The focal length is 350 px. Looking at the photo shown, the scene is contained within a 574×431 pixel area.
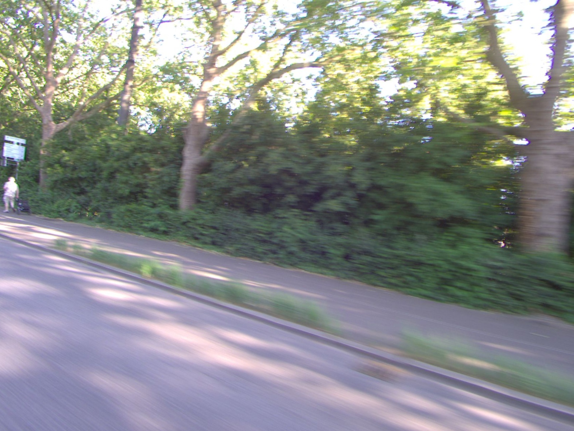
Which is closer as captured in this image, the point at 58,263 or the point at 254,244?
the point at 58,263

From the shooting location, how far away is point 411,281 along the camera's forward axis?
8371 mm

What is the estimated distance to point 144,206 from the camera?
14.5m

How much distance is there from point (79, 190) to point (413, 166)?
622 inches

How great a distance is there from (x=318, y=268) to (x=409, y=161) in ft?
12.0

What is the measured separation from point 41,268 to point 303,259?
620 centimetres

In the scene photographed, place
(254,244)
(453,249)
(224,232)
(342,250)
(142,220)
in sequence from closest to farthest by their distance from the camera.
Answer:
(453,249)
(342,250)
(254,244)
(224,232)
(142,220)

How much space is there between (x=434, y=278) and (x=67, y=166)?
773 inches

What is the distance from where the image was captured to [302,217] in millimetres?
10586

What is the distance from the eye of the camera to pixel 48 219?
16.0m

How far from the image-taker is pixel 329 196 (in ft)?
36.2

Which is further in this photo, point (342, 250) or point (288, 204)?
point (288, 204)

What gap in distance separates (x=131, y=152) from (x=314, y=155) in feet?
26.4

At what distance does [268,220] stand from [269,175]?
4.47 feet

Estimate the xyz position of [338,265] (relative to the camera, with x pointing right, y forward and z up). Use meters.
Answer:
(1.39, 9.56, -1.30)

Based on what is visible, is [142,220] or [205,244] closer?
[205,244]

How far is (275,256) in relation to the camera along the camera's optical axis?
10598 mm

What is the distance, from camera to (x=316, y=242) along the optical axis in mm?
9997

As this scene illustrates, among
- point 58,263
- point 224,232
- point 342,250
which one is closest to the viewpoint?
point 58,263

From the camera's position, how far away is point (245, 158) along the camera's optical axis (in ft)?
39.4

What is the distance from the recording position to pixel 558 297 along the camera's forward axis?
7.07 meters

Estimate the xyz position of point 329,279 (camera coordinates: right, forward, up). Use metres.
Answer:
(1.11, 9.06, -1.59)

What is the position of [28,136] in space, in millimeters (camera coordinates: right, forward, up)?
(-15261, 21006, 4502)
